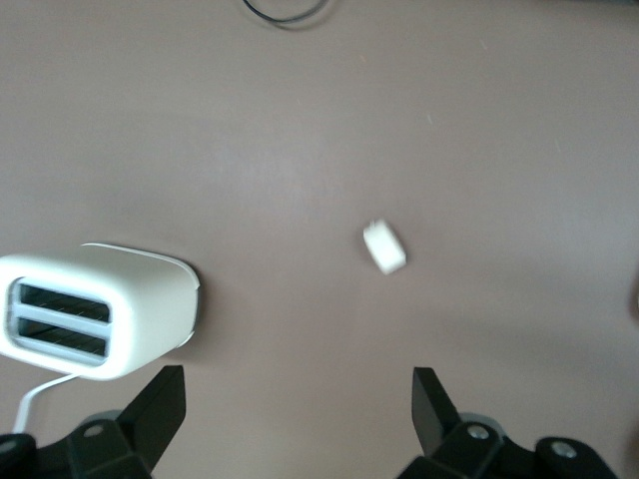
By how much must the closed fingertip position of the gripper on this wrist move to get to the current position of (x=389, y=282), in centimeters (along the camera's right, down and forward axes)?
(10.2, -0.9, 36.5)

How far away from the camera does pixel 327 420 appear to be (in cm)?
55.9

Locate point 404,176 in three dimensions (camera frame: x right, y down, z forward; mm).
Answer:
(109, -90, 515)

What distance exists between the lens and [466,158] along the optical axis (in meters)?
0.499

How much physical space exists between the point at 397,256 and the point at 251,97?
30.2 centimetres

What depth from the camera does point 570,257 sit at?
0.485 meters

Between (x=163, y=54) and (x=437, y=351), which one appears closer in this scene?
(x=437, y=351)

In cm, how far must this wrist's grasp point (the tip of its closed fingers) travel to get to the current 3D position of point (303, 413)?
44.3

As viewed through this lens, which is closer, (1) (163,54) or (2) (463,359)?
(2) (463,359)

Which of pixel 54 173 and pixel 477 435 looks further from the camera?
pixel 54 173

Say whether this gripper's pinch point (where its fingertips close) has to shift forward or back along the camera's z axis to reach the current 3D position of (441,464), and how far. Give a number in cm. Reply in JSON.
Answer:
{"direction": "back", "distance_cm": 7.8}

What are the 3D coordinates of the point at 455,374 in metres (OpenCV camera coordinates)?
(0.180, 0.177, 0.522)

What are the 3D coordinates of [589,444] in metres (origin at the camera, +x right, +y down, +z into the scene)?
(0.346, 0.260, 0.497)

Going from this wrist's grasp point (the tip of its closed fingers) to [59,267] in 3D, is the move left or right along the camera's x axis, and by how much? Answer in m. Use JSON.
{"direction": "left", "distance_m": 0.304}

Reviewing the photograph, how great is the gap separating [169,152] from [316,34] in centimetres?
26.9

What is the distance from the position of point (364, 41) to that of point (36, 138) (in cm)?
53.4

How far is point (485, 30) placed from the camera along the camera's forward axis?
0.483 m

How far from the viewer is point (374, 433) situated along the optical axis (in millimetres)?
548

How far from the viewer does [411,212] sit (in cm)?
51.7

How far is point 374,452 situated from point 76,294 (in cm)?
44.6

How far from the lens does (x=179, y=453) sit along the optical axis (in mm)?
609

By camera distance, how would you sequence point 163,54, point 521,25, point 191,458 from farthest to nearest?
point 191,458, point 163,54, point 521,25

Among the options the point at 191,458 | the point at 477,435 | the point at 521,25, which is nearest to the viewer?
the point at 477,435

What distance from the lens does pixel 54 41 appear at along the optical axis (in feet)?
1.955

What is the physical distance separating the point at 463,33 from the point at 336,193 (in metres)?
0.258

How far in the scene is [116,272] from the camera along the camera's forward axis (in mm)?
468

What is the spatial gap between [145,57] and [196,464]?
0.629 metres
